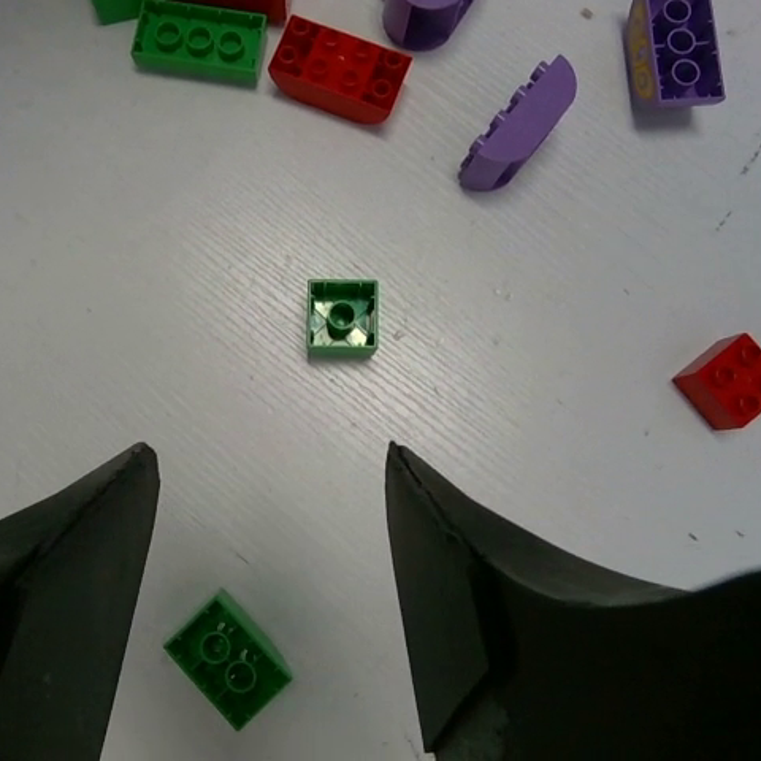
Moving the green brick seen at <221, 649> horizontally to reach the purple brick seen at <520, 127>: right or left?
right
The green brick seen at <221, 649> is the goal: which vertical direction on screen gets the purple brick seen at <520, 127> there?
down
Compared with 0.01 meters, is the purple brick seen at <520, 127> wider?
yes
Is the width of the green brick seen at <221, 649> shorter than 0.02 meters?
no
